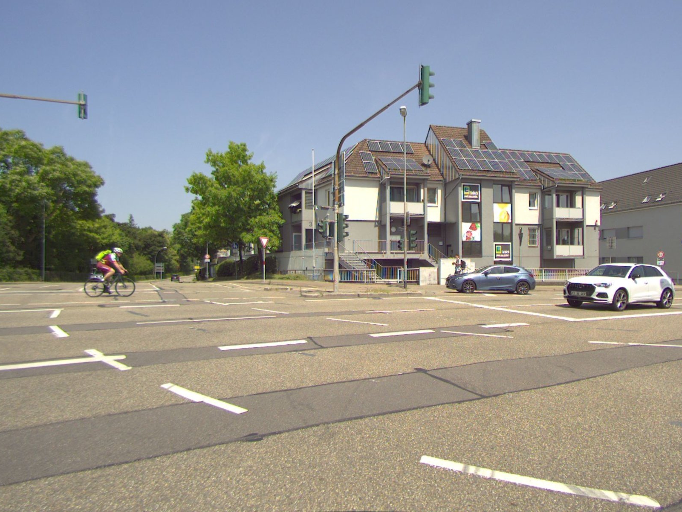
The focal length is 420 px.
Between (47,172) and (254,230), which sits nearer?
(254,230)

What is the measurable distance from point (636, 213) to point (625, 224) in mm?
1884

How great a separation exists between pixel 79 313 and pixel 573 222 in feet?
124

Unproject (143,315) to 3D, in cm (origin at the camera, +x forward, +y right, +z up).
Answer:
(998, -459, -134)

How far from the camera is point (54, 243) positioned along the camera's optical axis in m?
57.0

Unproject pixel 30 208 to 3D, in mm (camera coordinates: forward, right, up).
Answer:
(49824, -35331, 5230)

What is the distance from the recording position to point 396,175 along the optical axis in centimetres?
3201

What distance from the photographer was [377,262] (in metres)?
33.0

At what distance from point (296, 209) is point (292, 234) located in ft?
8.83

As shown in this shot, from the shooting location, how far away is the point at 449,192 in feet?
108

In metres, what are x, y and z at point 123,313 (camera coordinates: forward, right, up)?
(10.34, -5.20, -1.34)

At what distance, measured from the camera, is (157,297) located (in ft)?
47.2

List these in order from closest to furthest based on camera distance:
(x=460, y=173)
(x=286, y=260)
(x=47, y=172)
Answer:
(x=460, y=173) < (x=286, y=260) < (x=47, y=172)

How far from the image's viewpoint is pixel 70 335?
7.62 metres

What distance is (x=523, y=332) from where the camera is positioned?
340 inches

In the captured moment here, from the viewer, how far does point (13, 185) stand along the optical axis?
46.2 m

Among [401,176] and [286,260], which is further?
[286,260]

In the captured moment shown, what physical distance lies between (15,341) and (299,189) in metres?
33.0

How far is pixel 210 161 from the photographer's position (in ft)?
118

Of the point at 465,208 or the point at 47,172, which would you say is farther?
the point at 47,172

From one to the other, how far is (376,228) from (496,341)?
25.7 metres

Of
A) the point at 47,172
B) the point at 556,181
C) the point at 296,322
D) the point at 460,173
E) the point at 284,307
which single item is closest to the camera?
the point at 296,322

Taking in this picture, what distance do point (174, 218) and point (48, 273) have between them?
1565 centimetres
